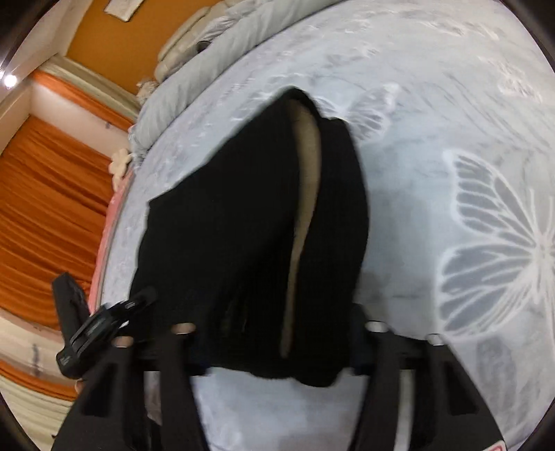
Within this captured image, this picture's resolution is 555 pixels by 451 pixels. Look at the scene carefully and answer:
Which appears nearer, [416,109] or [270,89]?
[416,109]

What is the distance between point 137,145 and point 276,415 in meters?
1.403

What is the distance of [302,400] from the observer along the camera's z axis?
10.4cm

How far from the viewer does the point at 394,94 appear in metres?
0.139

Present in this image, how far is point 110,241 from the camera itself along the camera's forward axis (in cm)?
139.6

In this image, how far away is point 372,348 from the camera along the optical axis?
7.2 centimetres

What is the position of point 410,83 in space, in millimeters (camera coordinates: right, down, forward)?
(119, -135, 131)

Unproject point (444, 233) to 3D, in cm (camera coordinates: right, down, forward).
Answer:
(9.0, 0.0, 9.1)

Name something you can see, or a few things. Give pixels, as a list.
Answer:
- pants (243, 226)

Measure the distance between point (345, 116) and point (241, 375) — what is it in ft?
0.772

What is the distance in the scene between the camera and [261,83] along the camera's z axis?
1.103 ft

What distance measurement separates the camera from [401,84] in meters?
0.138

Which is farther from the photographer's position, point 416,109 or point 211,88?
point 211,88

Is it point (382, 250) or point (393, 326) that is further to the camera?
point (382, 250)

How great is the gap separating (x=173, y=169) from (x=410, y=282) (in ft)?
1.683

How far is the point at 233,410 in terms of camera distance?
130 mm

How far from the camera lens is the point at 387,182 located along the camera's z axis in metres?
0.124

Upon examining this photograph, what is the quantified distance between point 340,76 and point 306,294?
0.241m
